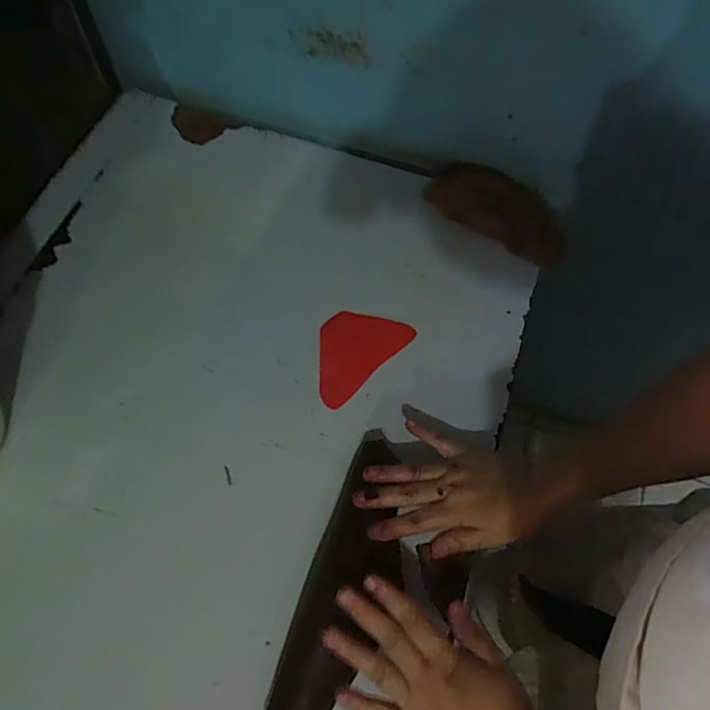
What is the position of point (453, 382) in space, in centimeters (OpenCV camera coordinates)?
(11.8, 3.3, 62.7)

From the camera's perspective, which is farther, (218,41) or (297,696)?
(218,41)

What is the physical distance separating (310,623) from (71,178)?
2.035ft

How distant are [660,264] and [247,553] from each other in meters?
0.715

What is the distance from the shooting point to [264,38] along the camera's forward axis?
25.85 inches

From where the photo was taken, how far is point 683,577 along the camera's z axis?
313 millimetres

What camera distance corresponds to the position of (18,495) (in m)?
0.537

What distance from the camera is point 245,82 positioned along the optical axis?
731 mm

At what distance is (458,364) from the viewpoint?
639 mm

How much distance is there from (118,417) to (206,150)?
392mm

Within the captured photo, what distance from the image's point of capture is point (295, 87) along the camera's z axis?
71.9 cm

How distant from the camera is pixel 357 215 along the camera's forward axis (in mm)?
714

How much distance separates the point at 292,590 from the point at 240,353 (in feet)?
0.897

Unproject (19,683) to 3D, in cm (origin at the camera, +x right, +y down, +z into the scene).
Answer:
(-30.9, 30.1, 48.2)

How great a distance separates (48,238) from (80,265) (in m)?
0.053

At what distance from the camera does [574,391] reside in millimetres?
966

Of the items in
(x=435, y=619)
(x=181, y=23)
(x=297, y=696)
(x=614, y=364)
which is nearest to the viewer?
(x=297, y=696)

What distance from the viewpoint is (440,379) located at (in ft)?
2.059

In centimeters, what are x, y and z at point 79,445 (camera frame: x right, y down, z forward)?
(-29.7, 9.7, 56.6)

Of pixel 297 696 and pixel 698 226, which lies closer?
pixel 297 696

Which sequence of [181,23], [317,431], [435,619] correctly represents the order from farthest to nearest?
[181,23], [317,431], [435,619]

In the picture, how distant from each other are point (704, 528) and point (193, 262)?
616 millimetres

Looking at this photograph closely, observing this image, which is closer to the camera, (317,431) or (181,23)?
(317,431)
